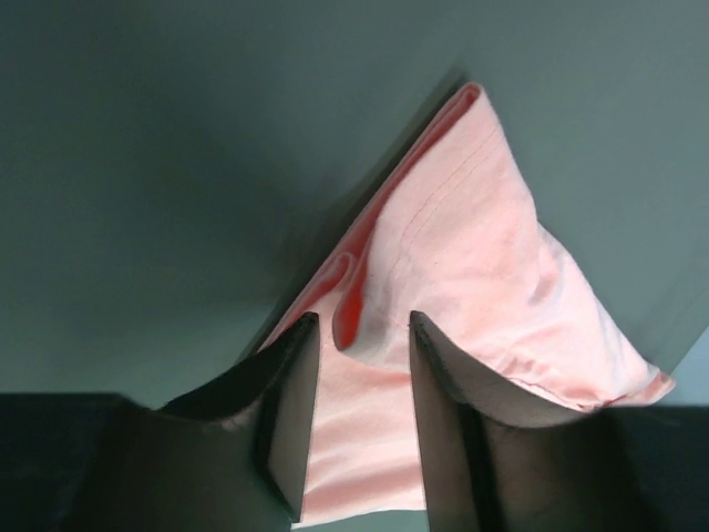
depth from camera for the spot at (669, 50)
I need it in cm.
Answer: 22 cm
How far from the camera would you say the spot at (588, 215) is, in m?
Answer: 0.26 m
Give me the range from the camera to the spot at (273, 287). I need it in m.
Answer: 0.15 m
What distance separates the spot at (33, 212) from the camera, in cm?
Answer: 10 cm
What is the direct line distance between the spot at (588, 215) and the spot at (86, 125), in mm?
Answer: 261 mm
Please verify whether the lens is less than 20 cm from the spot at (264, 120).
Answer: yes
